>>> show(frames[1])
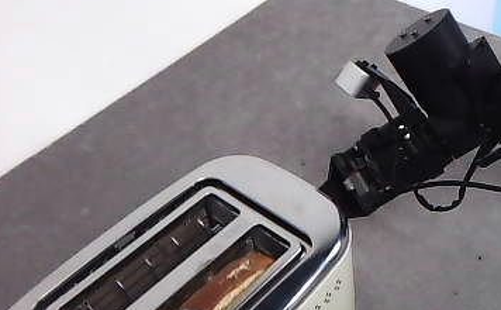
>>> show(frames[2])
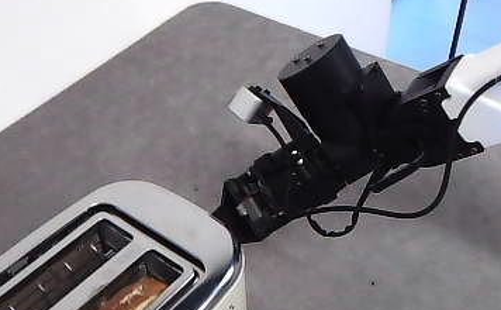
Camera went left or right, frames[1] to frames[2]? Right.
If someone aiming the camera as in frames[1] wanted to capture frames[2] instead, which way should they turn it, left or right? Right.
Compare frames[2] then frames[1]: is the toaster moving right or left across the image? Right.
